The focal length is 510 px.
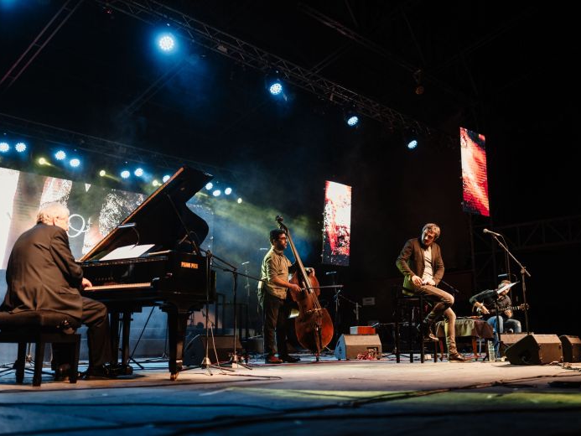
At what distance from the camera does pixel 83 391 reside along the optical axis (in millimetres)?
3276

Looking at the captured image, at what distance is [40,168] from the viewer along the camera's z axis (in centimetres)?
1118

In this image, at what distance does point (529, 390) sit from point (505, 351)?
9.46ft

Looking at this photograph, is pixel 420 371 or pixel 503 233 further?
pixel 503 233

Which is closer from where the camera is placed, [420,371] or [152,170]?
[420,371]

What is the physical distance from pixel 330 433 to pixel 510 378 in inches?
98.9

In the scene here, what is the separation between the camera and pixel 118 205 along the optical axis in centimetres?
1182

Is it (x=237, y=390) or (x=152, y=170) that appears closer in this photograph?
(x=237, y=390)

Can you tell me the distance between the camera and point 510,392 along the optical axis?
280cm

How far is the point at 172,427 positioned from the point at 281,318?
5168 millimetres

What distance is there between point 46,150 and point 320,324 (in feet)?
24.7

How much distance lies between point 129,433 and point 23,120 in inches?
396

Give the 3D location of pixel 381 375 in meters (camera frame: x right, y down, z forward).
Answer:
(0.75, 1.30, 4.20)

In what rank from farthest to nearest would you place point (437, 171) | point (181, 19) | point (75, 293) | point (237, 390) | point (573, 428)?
point (437, 171), point (181, 19), point (75, 293), point (237, 390), point (573, 428)

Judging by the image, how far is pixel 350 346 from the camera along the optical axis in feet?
24.5

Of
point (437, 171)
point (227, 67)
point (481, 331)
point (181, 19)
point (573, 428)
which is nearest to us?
point (573, 428)

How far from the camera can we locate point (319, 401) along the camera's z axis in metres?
2.52

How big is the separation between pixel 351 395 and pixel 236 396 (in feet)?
2.07

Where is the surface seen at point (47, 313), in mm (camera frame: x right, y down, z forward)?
(-1774, 695, 3769)

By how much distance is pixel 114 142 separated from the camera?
11.2 metres

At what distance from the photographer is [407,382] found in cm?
347

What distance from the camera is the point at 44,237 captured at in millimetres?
3926

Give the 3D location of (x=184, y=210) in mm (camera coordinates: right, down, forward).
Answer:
(-958, -65, 4659)
